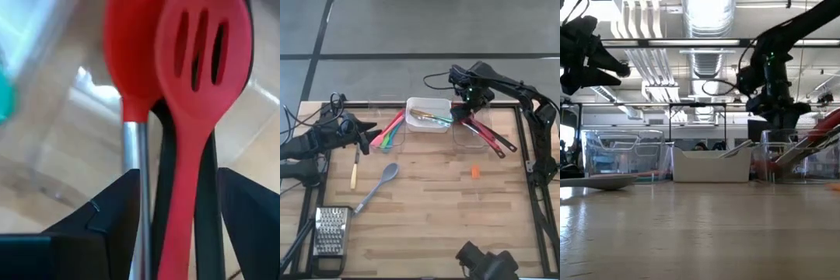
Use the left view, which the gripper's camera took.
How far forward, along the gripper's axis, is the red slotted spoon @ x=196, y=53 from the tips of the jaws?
about 0.064 m

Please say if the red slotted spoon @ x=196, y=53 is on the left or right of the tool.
right

